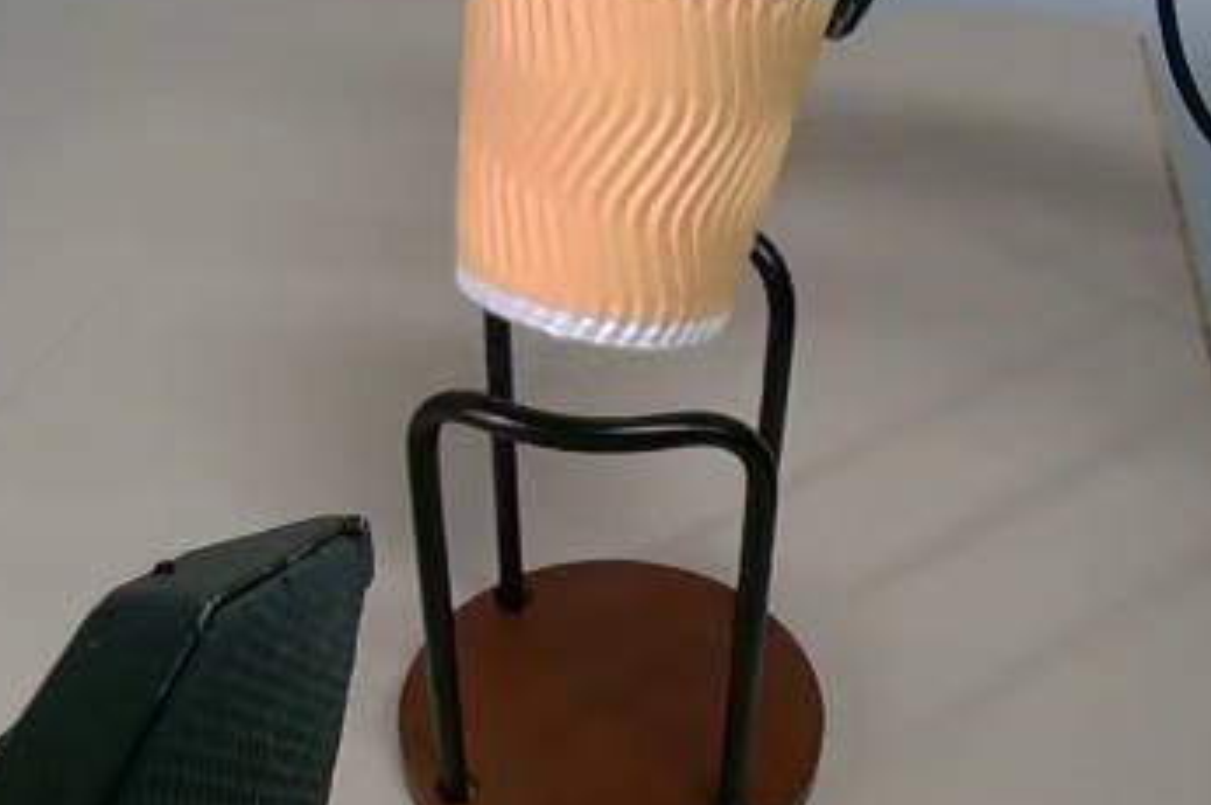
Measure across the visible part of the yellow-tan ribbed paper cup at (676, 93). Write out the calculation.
Actual span ≈ 6.1 cm
Opposite edges: (467, 46), (791, 120)
Span in pixels = √((791 − 467)² + (120 − 46)²) = 332 px
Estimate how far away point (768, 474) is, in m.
0.258
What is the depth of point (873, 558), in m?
0.392
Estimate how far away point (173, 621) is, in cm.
7.5
